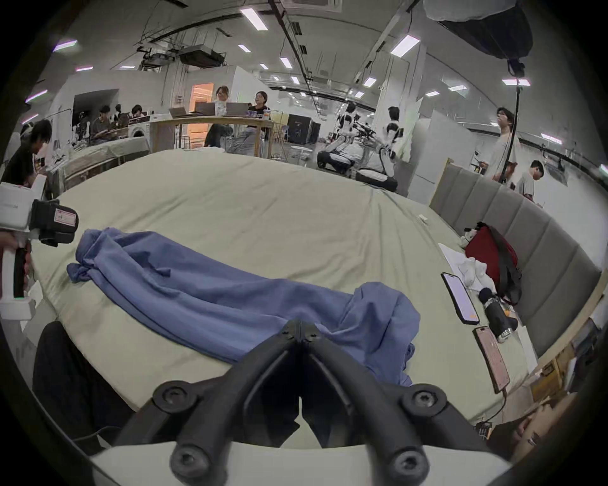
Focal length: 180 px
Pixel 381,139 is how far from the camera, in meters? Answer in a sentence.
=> From the lens, pixel 381,139 is about 2.29 m away.
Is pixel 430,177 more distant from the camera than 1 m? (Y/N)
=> Y
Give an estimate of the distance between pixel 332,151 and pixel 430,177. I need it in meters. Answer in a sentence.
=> The distance from pixel 332,151 to pixel 430,177 is 2.01 m.
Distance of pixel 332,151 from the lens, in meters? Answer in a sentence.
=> The z-distance from the camera to pixel 332,151 is 3.45 m.
